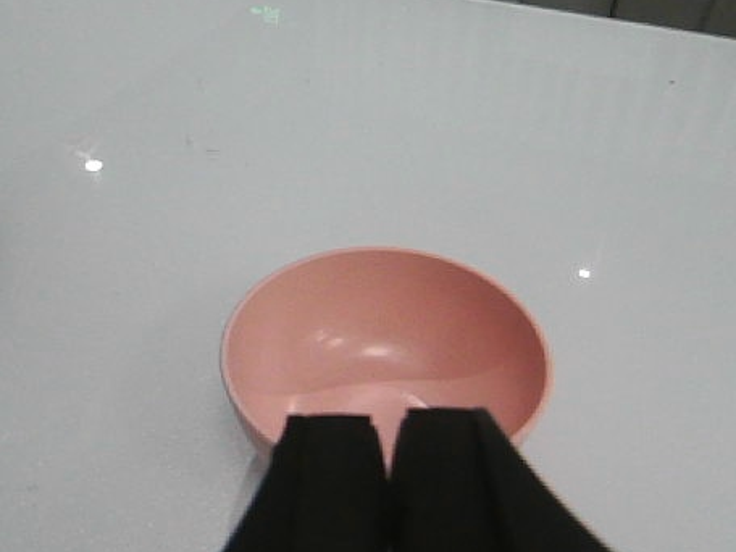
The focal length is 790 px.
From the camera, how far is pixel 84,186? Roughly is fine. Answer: 0.52 metres
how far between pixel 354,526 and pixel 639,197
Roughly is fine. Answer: 0.51 metres
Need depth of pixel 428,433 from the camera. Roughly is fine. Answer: 0.11 metres
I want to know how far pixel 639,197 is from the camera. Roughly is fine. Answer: 0.55 metres
